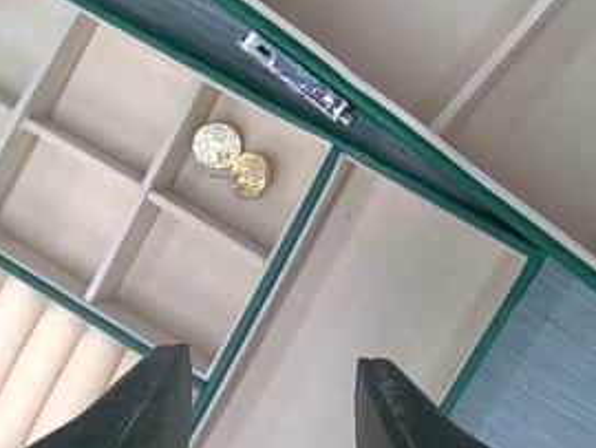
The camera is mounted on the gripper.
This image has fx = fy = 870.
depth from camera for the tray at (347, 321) 27.6 centimeters
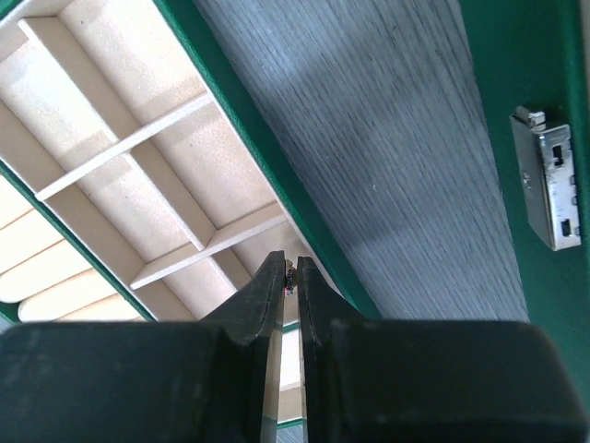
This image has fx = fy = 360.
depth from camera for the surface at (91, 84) 12.1 centimeters
